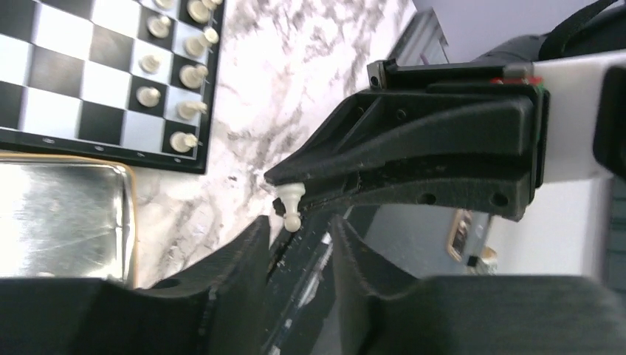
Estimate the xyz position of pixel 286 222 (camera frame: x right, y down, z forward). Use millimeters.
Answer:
(-15, 21, 166)

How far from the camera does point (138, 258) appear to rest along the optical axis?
294mm

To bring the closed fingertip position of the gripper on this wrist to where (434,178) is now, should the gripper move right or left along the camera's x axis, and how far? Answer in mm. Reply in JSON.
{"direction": "right", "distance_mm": 65}

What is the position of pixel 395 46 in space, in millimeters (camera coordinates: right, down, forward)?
(145, -245, 580)

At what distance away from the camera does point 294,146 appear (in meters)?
0.42

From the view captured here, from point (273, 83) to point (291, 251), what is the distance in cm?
21.5

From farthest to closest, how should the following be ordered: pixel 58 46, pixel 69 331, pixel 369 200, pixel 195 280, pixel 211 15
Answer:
pixel 211 15 > pixel 58 46 > pixel 369 200 > pixel 195 280 > pixel 69 331

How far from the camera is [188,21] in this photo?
1.000 feet

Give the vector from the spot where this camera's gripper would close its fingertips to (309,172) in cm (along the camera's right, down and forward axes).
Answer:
(0.4, -2.3, 1.2)

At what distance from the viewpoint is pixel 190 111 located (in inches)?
11.68

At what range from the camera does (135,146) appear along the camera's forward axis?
0.905 ft

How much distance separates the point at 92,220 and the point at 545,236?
6.171 feet

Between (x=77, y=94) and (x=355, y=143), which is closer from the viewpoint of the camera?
(x=355, y=143)

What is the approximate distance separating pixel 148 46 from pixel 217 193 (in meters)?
0.15

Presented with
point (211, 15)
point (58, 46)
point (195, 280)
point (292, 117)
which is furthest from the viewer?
point (292, 117)

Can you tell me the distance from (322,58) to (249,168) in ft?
0.65

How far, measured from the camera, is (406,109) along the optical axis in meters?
0.17

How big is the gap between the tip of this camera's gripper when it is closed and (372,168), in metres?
0.05

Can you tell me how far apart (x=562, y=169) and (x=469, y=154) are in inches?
1.61

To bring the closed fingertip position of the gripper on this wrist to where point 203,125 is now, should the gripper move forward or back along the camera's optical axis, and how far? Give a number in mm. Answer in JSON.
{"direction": "forward", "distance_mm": 168}

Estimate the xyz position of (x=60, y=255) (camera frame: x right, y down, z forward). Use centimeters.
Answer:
(-20.2, 5.9, 25.1)

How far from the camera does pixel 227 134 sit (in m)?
0.35

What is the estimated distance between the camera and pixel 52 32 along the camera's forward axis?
0.773 ft

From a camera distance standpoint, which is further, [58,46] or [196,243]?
[196,243]

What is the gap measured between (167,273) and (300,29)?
13.24 inches

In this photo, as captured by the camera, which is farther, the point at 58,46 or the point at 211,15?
the point at 211,15

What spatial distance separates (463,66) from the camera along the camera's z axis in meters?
0.16
